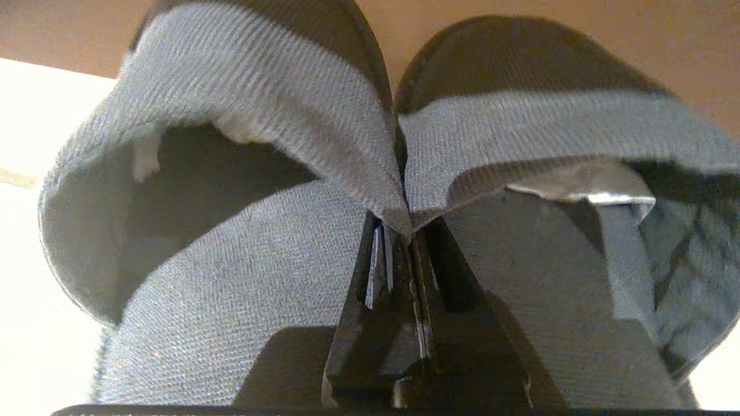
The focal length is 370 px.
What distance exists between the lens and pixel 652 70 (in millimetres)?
175

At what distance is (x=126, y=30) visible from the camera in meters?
0.203

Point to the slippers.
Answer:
[370, 174]

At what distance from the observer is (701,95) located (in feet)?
0.561
